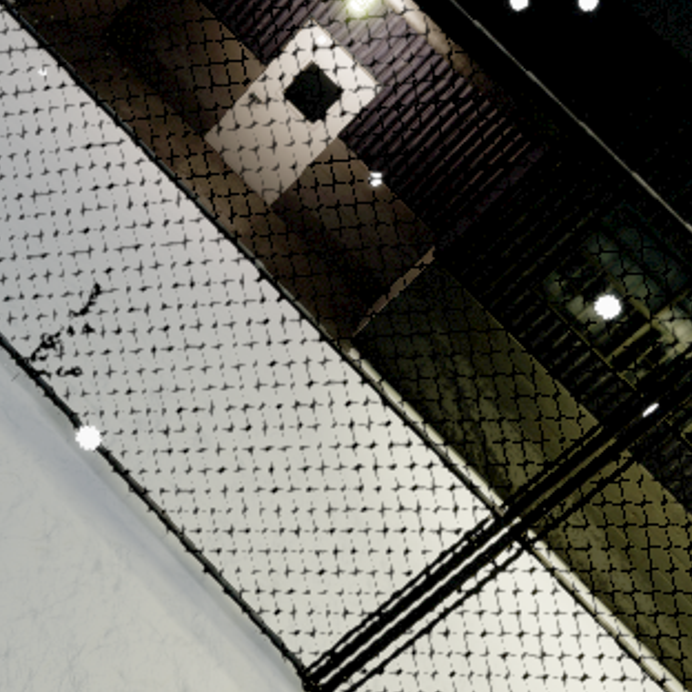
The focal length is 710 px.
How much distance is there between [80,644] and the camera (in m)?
3.23

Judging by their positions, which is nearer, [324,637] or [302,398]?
[324,637]

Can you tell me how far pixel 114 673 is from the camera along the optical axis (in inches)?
129

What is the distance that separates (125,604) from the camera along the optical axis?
356 centimetres

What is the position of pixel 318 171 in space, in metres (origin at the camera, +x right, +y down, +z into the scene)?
(-0.44, -2.69, 10.43)

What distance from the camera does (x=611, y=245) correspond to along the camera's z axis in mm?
8309

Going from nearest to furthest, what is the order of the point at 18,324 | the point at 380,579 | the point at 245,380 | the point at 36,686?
1. the point at 36,686
2. the point at 18,324
3. the point at 380,579
4. the point at 245,380

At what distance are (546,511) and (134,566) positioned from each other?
2061 mm

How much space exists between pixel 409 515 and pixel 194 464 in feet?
8.77

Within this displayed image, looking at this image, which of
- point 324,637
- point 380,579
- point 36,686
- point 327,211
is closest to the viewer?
point 36,686

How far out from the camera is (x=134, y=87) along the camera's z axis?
9732 millimetres

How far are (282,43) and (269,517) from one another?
7573 millimetres

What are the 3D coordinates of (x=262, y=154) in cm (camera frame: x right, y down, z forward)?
(-130, -300, 1052)

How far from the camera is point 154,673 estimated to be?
11.3 feet

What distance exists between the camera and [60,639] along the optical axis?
10.4ft

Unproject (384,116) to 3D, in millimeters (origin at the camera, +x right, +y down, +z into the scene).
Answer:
(557, -3428, 10065)

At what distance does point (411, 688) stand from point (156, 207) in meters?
4.93

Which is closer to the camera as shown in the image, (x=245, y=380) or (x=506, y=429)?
(x=245, y=380)

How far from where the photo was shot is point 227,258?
25.7ft

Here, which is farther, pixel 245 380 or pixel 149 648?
pixel 245 380

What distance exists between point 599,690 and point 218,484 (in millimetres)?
4677

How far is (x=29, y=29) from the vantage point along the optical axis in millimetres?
3501

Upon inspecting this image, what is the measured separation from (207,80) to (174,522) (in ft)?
26.3
